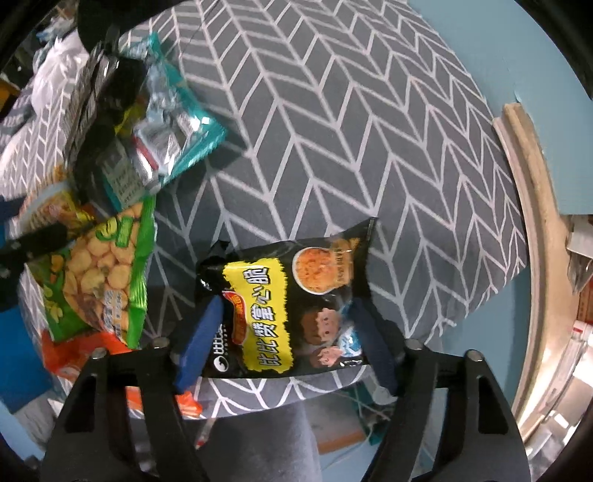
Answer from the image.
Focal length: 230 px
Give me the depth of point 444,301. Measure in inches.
Approx. 4.5 inches.
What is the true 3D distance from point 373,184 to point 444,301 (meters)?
Approx. 0.085 meters.
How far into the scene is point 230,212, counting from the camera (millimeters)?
Approx. 111 millimeters.
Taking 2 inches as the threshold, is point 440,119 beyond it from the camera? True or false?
True.
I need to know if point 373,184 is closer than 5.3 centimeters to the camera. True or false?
False.
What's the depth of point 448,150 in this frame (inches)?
Approx. 4.3 inches.
